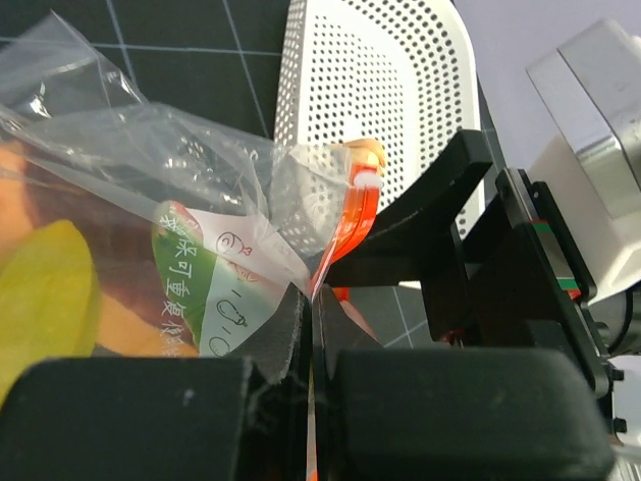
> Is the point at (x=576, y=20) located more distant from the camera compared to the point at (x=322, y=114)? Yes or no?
yes
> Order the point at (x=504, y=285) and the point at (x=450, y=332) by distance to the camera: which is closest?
the point at (x=504, y=285)
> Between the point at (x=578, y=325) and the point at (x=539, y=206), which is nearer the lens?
the point at (x=578, y=325)
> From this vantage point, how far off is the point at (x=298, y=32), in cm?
approx. 35.5 cm
